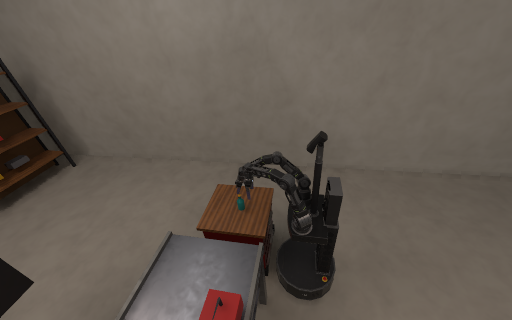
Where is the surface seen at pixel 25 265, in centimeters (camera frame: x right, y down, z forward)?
(-287.9, 131.8, 268.1)

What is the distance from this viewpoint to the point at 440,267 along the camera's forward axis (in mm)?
2266

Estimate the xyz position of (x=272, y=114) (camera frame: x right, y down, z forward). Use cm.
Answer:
(25.9, -71.5, 337.1)

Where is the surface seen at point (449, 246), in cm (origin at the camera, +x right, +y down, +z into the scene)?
(220.1, 98.4, 244.1)

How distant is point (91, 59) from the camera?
3412 millimetres

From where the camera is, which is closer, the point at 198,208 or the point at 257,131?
the point at 198,208

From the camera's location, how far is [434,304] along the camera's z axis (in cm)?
200.5

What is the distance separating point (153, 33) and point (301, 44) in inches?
80.75

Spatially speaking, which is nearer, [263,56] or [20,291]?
[20,291]

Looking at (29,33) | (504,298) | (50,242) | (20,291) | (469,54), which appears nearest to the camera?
(20,291)

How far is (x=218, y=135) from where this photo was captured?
3802mm

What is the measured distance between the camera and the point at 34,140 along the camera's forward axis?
13.531ft

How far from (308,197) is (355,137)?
1983 millimetres

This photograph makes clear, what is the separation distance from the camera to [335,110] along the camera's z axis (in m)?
3.145

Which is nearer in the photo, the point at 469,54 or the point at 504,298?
the point at 504,298

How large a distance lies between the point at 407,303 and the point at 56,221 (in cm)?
462.8

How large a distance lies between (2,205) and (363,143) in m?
6.079

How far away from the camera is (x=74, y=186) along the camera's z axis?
390.7 cm

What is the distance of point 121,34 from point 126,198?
2488 millimetres

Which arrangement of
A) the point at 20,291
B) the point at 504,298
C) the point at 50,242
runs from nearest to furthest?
the point at 20,291, the point at 504,298, the point at 50,242

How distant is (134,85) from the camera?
353.8cm

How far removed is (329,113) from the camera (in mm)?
3188

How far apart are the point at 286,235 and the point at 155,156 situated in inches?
123.87
